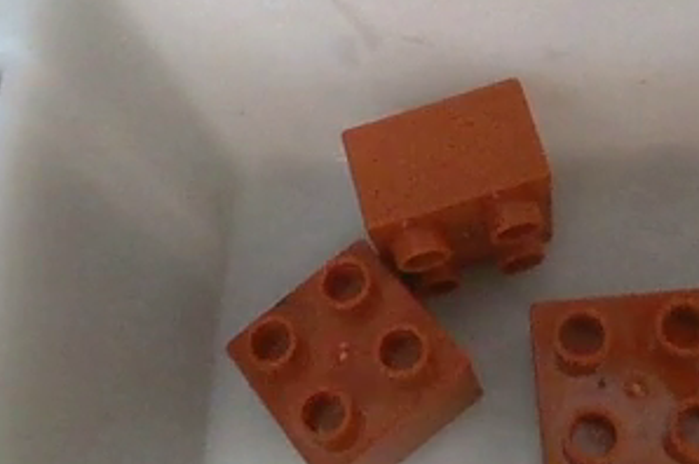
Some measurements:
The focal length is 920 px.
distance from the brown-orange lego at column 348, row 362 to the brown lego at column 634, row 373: 2 inches
